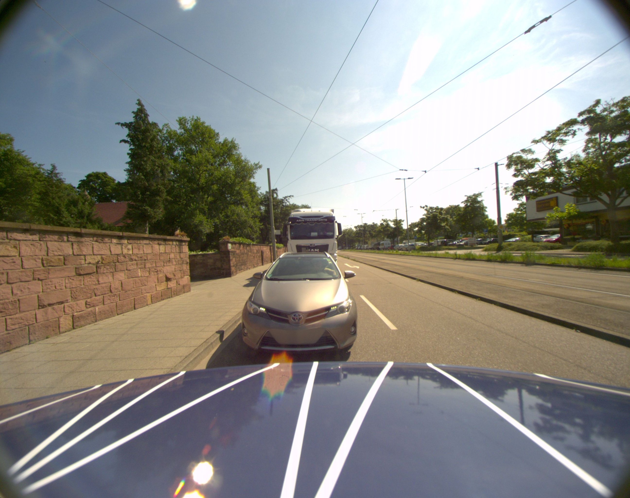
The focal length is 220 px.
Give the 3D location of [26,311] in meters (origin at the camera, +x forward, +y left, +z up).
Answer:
(3.56, 4.65, -0.97)

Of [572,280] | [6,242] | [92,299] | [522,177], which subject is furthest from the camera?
[522,177]

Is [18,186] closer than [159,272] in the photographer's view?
No

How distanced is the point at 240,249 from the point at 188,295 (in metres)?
6.87

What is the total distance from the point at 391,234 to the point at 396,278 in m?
54.7

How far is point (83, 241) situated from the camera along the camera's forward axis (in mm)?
4449

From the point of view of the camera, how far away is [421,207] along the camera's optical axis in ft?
151

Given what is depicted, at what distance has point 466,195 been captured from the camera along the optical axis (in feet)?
133

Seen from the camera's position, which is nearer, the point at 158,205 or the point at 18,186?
the point at 158,205

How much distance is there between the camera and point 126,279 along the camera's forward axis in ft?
17.9

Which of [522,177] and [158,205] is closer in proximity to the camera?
[158,205]

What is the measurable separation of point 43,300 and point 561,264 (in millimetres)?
17544

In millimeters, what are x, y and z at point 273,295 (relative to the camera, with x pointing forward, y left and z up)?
(3493, 679, -696)

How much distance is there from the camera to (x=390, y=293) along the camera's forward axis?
25.7 feet

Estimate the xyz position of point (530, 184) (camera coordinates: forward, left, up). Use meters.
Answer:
(17.81, -17.25, 5.41)

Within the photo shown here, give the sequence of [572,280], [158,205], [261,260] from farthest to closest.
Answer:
1. [261,260]
2. [158,205]
3. [572,280]

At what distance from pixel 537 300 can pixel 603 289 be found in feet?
8.27

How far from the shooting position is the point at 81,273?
442cm

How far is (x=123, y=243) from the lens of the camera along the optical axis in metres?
5.47

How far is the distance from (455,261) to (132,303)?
61.9ft

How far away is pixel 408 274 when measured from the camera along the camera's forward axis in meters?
12.1

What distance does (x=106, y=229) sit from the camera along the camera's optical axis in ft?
66.5

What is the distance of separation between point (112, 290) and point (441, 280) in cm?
1101
